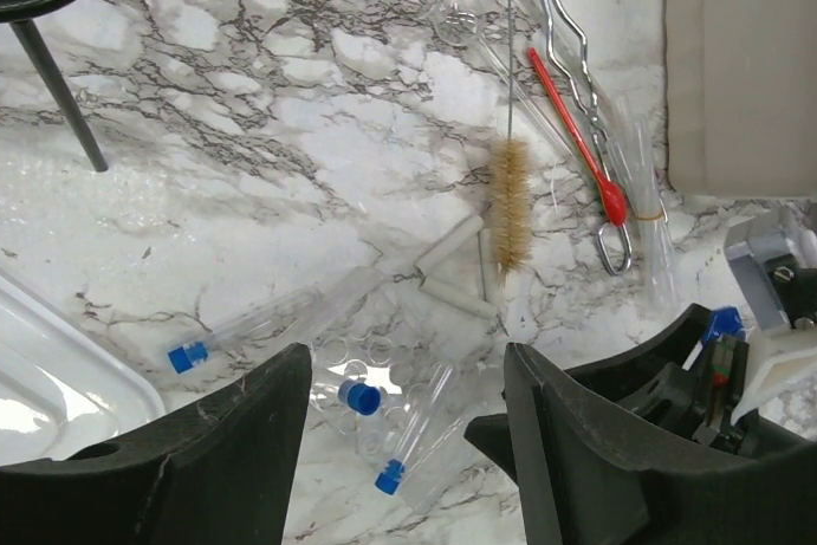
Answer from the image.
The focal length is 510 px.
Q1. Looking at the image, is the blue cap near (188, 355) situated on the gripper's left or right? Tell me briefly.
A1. Left, judging by the image.

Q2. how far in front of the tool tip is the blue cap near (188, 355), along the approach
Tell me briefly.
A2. 6.2 centimetres forward.

